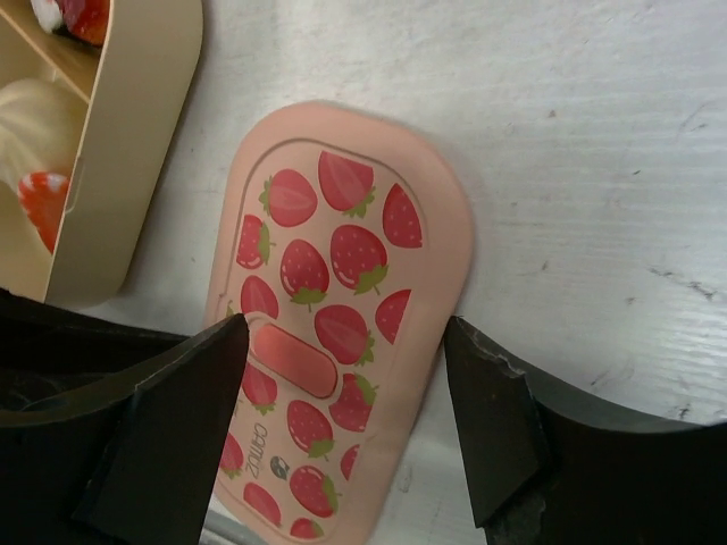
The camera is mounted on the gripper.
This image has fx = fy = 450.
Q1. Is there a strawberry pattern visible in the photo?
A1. Yes, there is.

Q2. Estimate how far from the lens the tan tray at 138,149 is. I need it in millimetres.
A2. 182 millimeters

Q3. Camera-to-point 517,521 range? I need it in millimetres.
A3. 83 millimeters

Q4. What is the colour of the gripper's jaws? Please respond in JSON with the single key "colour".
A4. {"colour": "black"}

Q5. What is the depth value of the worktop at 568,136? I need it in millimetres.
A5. 124 millimeters

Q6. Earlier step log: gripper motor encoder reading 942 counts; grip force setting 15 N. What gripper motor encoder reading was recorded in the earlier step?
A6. 942 counts

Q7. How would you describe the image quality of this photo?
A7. The image is somewhat soft and grainy, although the main objects remain clearly recognisable.

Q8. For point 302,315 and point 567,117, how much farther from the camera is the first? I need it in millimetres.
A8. 47 millimeters

